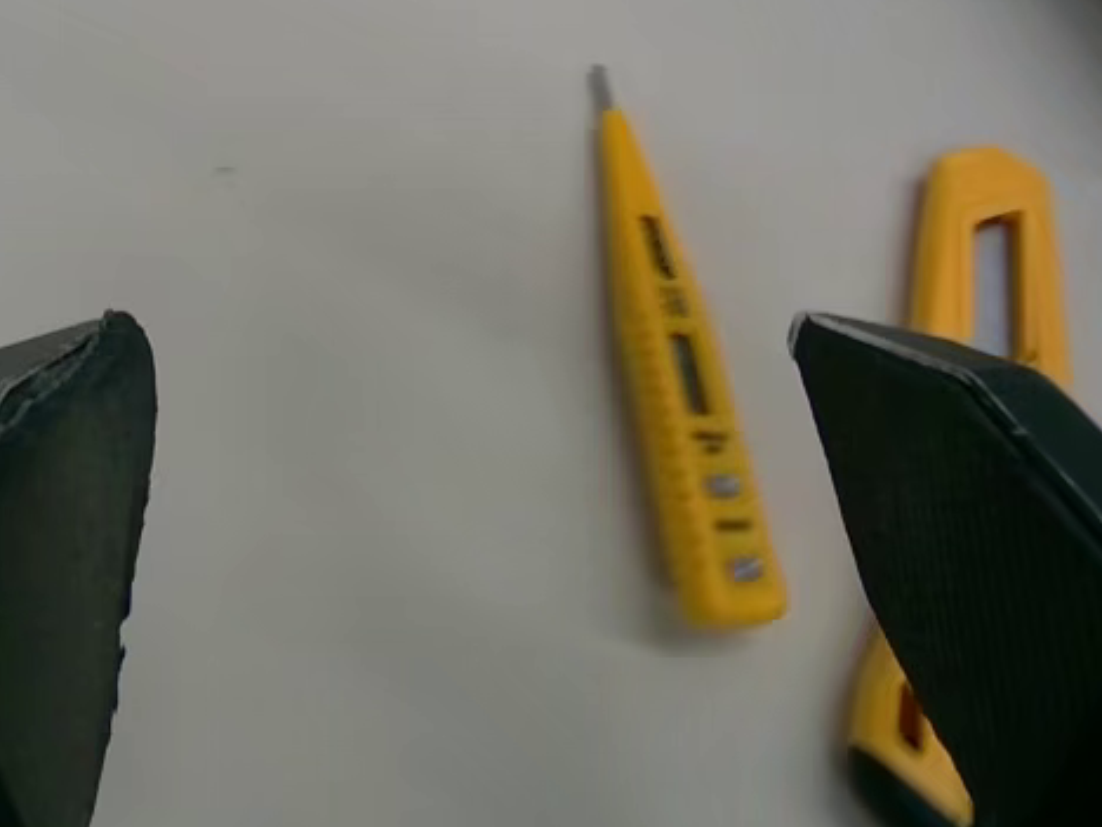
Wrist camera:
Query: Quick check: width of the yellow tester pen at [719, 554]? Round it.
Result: 2 cm
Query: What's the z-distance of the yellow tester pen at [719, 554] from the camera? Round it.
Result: 15 cm
